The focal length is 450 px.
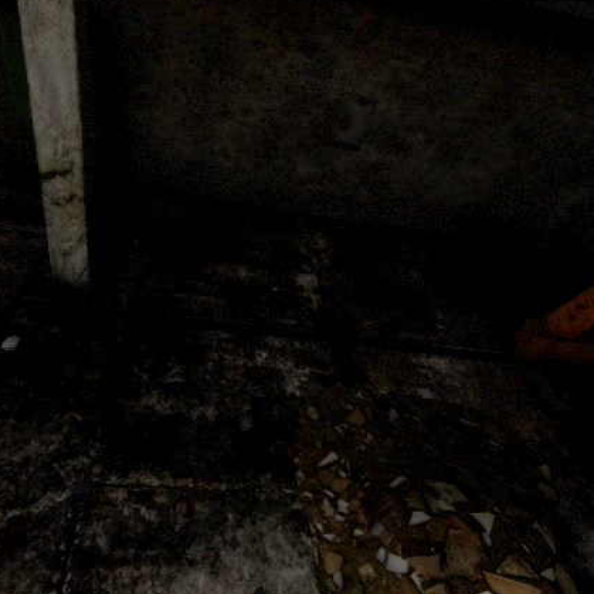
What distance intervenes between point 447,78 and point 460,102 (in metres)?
0.48

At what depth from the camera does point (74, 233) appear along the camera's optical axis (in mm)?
5113

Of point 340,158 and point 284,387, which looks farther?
point 340,158

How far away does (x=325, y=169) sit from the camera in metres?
8.33

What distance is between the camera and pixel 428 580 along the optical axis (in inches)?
145

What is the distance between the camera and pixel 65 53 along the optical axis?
13.1 ft

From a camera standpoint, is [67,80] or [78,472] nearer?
[78,472]

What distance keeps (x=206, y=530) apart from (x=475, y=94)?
756cm

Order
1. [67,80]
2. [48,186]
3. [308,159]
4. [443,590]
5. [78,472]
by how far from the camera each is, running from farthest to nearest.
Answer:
1. [308,159]
2. [48,186]
3. [67,80]
4. [78,472]
5. [443,590]

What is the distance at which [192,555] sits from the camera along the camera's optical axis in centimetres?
364

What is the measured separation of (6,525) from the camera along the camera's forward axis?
3366 millimetres

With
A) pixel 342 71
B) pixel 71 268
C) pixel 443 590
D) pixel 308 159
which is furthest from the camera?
pixel 308 159

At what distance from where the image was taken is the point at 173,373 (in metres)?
5.06

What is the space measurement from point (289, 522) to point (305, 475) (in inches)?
20.6

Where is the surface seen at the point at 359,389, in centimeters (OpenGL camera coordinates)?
(74, -116, -568)

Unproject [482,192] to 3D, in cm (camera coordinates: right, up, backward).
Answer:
(335, 190, -908)

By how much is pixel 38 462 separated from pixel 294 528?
2444mm

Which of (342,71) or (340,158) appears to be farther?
(340,158)

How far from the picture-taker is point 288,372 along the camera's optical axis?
5.58 meters

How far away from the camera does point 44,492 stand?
3.65 m

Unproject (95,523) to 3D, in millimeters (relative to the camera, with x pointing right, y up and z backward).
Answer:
(-1740, -1955, -3589)

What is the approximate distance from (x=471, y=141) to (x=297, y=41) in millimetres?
3444

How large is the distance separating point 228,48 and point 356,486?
6.24 m
